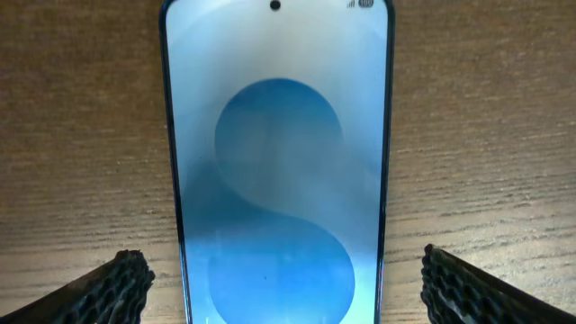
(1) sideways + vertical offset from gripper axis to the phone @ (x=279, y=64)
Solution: Left by 0.2 centimeters, then up by 5.8 centimeters.
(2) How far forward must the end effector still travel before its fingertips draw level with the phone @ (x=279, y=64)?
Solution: Roughly 3.3 centimeters.
